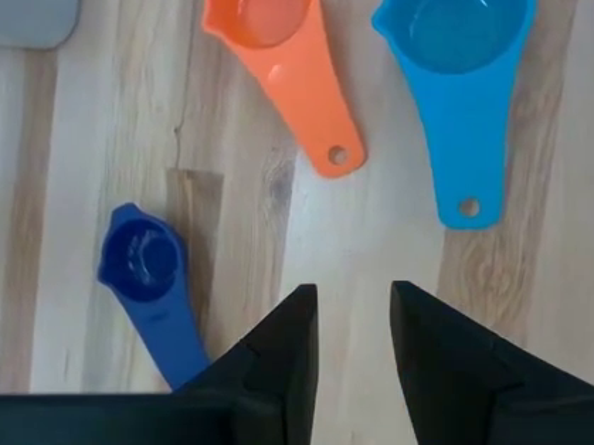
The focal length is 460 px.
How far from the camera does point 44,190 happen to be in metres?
0.32

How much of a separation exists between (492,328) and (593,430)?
0.688 feet

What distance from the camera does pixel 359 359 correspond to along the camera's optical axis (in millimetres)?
254

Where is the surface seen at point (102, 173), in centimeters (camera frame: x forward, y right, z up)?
(30.1, -12.6, 3.2)

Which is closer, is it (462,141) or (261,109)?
(462,141)

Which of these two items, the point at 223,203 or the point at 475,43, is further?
the point at 223,203

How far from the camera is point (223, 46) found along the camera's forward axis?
274 millimetres

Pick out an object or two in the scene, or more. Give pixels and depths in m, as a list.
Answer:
- dark blue cup [143, 269]: 0.285 m

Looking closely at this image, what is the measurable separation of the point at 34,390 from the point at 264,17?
0.29m

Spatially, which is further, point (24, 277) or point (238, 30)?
point (24, 277)

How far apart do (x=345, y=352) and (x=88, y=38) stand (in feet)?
0.84

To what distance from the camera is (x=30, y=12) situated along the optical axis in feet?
0.89

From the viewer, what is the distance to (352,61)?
0.25 meters

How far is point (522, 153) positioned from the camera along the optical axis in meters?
0.23

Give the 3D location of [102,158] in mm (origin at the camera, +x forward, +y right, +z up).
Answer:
(301, -126, 42)

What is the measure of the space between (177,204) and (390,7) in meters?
0.16

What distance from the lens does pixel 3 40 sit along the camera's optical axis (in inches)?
11.51

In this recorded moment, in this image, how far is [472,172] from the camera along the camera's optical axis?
212 mm
